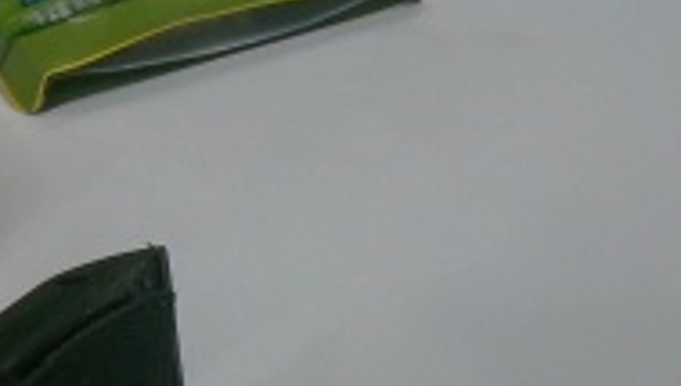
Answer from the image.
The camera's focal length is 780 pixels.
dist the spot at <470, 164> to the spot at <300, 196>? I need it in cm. approx 4.6 cm
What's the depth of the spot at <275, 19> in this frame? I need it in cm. Close to 26.4 cm.
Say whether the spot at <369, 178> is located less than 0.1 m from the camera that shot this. nope
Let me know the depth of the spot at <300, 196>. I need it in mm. Around 206 mm.
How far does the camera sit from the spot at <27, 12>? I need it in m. I'd estimate 0.251 m.
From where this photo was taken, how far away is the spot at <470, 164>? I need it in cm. I'd estimate 21.2 cm.
